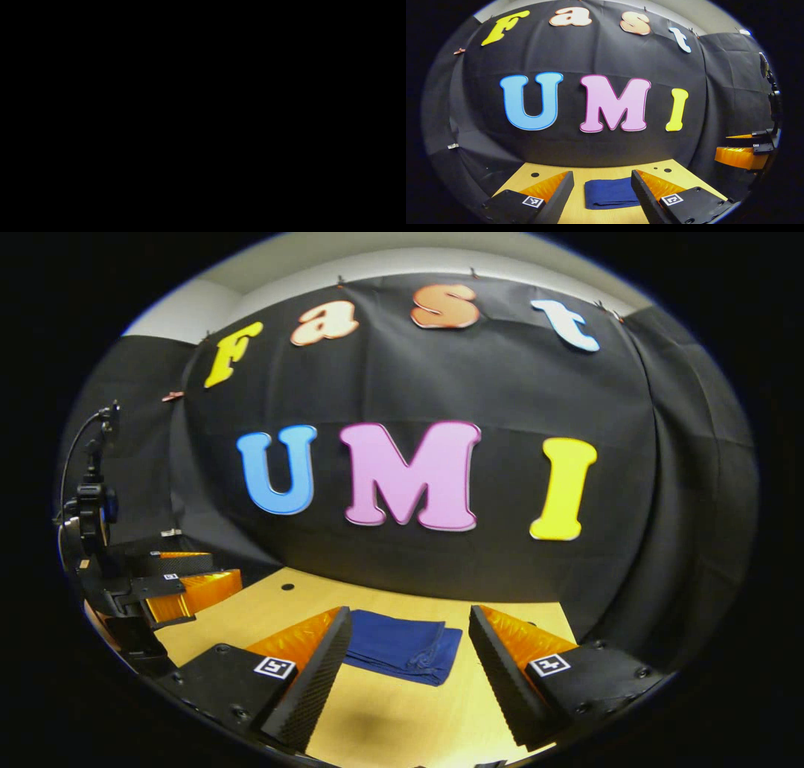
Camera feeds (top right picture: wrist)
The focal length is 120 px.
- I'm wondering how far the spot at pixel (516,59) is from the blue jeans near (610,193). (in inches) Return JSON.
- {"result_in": 34.1}
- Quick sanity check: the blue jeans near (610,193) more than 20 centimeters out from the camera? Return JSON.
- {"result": true}
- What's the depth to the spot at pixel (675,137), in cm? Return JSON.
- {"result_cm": 67.6}
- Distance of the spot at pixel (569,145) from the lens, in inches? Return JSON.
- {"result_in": 23.1}
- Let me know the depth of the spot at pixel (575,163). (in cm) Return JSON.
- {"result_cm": 63.8}
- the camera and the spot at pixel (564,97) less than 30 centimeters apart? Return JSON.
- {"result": false}
